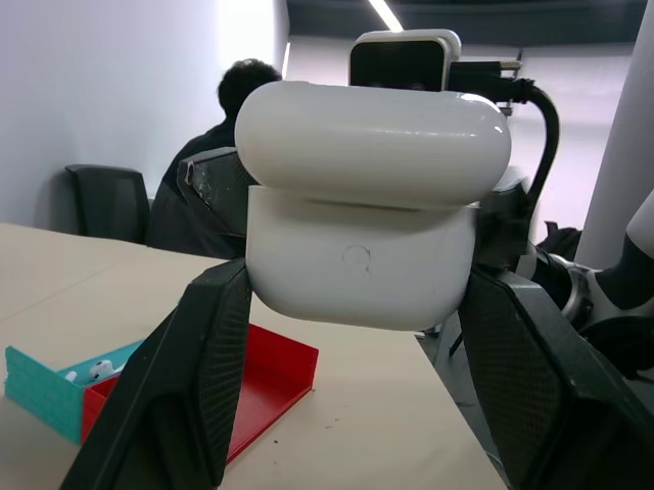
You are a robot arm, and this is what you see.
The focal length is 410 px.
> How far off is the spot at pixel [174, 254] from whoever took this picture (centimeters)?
66.3 centimeters
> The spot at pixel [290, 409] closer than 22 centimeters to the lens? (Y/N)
N
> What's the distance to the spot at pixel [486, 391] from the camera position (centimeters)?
7.8 centimeters
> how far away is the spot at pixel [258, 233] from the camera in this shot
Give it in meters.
0.088 meters
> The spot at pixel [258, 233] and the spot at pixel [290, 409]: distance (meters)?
0.252 meters
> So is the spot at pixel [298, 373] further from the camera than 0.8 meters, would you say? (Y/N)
N
